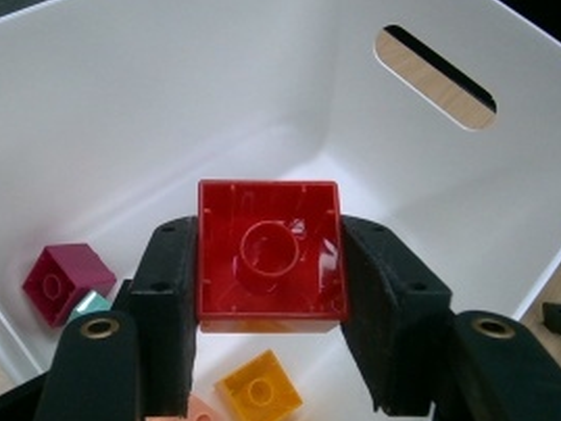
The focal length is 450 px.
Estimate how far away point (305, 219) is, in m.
0.106
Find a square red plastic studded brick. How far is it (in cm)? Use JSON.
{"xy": [270, 249], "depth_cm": 10.1}
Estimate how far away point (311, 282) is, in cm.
9.8
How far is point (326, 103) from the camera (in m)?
0.319
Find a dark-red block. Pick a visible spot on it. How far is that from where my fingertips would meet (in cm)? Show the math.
Where the fingertips would meet: at (262, 260), depth ≈ 11.4 cm
Dark-red block: at (71, 274), depth ≈ 22.8 cm
Forward = object depth − fingertip depth = 22.8 − 11.4 = 11.4 cm
Right of the fingertips ≈ -8.6 cm
Down from the fingertips ≈ 1.5 cm
Distance = √(forward² + right² + down²) = √(11.4² + (-8.6)² + 1.5²) = 14.4 cm
